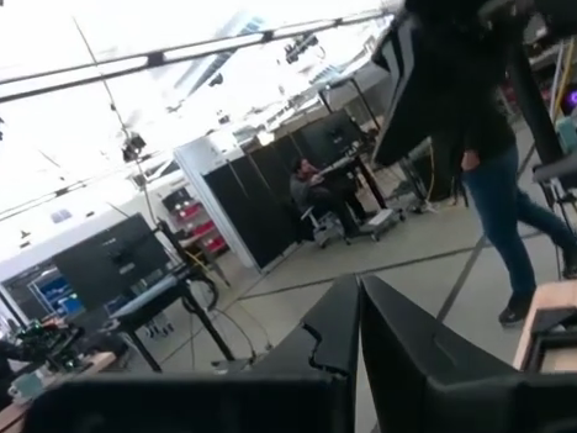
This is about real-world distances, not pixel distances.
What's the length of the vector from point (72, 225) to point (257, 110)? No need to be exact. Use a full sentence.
The estimated distance from point (257, 110) to point (72, 225) is 2.5 metres.

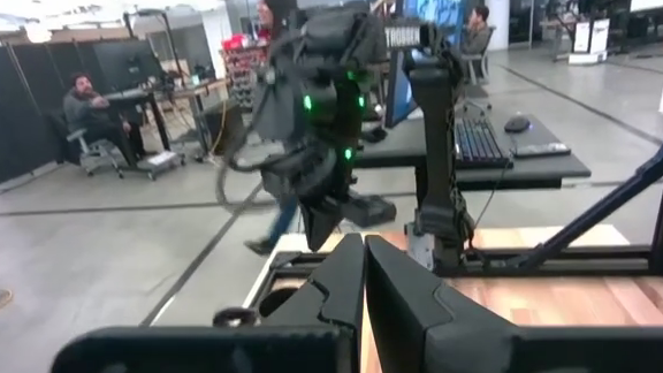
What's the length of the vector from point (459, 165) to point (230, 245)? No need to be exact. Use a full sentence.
The estimated distance from point (230, 245) to point (459, 165) is 2.0 metres.

